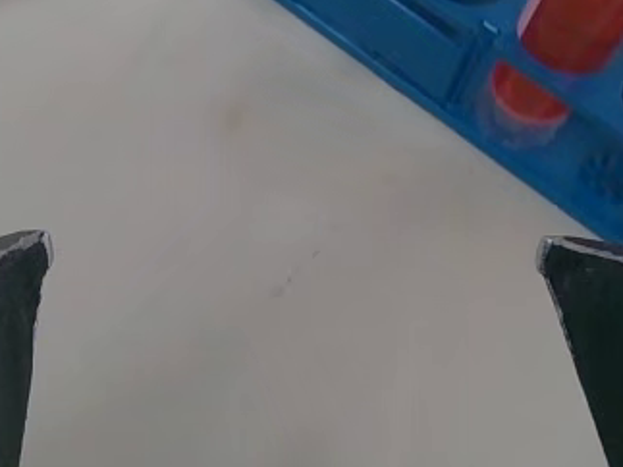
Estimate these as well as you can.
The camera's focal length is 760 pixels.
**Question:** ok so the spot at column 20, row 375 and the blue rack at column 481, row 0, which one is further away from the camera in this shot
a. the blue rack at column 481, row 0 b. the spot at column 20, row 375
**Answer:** a. the blue rack at column 481, row 0

